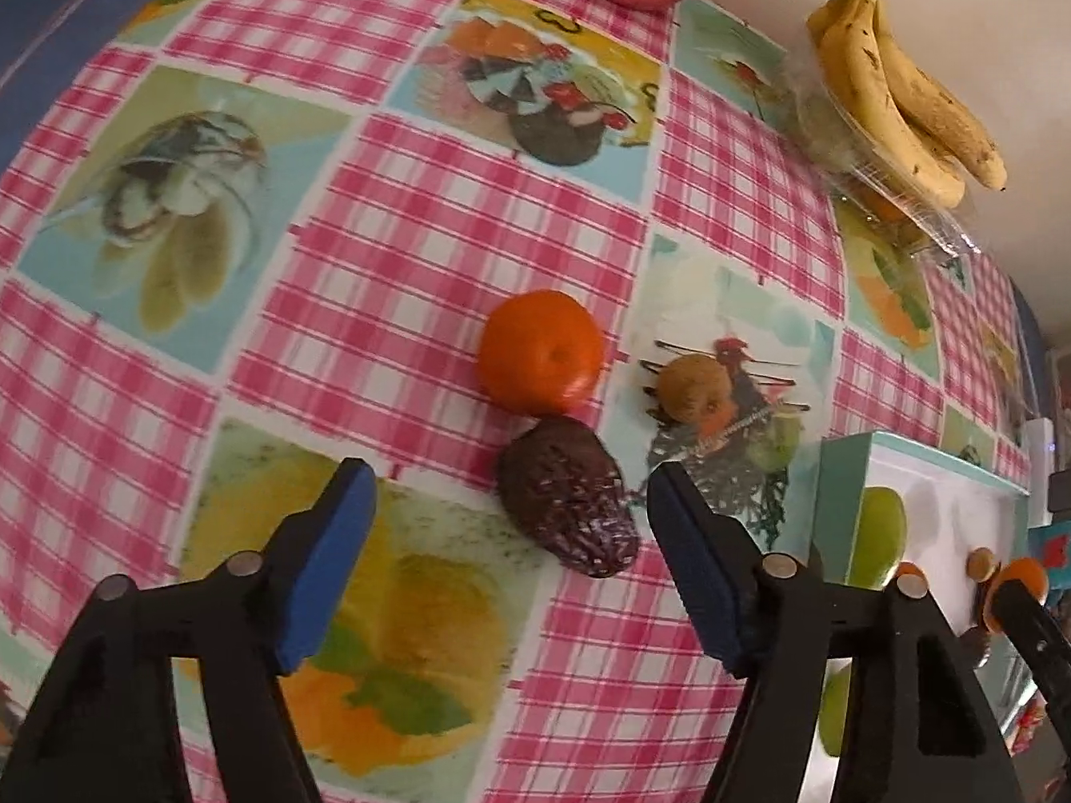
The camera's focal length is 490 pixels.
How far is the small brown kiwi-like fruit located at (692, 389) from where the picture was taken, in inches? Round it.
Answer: The small brown kiwi-like fruit located at (692, 389) has a depth from the camera of 6 inches.
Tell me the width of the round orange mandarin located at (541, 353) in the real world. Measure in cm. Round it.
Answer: Width-wise, the round orange mandarin located at (541, 353) comes in at 4 centimetres.
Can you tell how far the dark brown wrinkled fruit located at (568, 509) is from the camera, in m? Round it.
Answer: Along the camera's viewing axis, the dark brown wrinkled fruit located at (568, 509) is 0.13 metres out.
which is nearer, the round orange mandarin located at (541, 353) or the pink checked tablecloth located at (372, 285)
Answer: Weighing the round orange mandarin located at (541, 353) against the pink checked tablecloth located at (372, 285) for camera distance, the nearer is the round orange mandarin.
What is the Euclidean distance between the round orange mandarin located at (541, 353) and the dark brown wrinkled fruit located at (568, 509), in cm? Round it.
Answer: The direct distance between the round orange mandarin located at (541, 353) and the dark brown wrinkled fruit located at (568, 509) works out to 4 centimetres.
